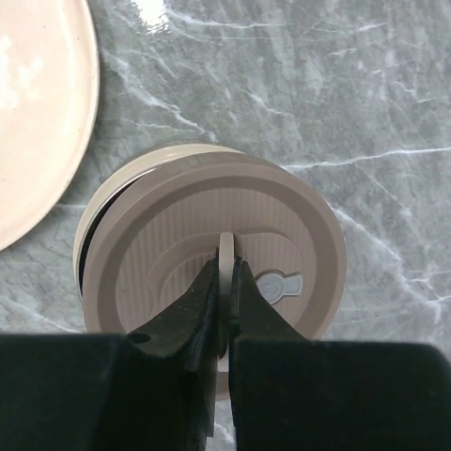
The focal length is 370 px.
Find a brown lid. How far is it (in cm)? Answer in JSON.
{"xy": [154, 240], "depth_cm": 14.8}
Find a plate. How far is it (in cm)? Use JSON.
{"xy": [17, 68], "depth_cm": 17.1}
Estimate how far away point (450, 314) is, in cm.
29.3
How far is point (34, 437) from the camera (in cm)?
2.9
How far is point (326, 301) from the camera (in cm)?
17.2
